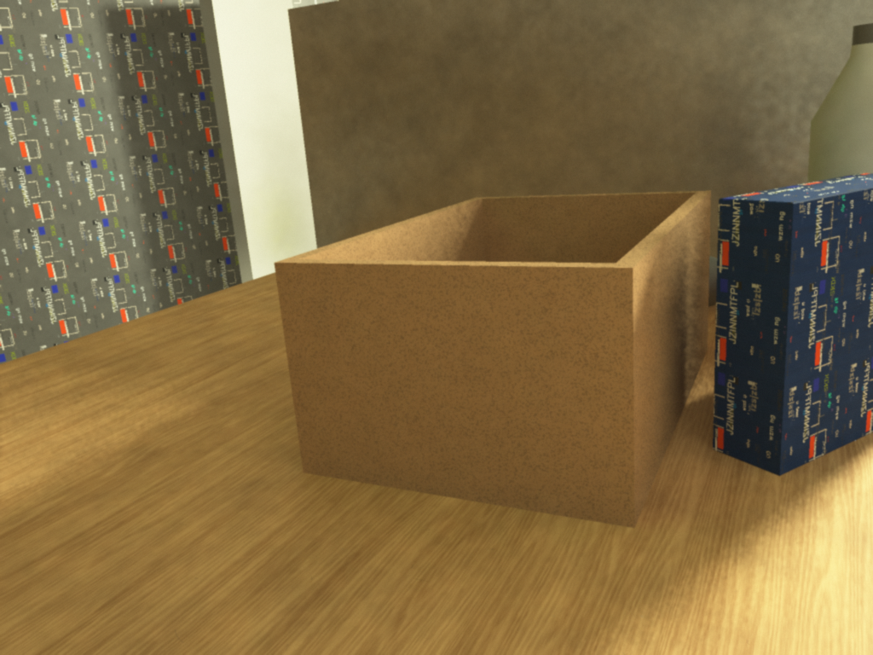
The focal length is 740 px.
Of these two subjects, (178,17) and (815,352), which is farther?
(178,17)

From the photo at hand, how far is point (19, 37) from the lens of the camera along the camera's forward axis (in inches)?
114.41

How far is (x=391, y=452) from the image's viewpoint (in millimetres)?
546

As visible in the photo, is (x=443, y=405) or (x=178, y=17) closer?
(x=443, y=405)

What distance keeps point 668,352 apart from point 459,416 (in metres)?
0.175

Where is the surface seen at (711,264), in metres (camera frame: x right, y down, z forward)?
(0.345, -0.079, 0.932)

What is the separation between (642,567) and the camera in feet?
1.428

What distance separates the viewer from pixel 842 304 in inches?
20.61

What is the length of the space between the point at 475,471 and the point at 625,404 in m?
0.121

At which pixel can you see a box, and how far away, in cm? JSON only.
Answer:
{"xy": [794, 322], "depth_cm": 49.8}

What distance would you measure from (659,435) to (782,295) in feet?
0.429

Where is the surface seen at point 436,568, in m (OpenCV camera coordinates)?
(0.000, 0.146, 0.451)

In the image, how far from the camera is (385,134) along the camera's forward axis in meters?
1.436

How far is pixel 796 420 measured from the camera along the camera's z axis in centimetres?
52.2

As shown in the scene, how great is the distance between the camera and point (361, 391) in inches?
21.36

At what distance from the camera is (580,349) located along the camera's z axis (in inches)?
18.06

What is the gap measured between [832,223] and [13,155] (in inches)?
126.57

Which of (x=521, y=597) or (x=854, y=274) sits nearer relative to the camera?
(x=521, y=597)
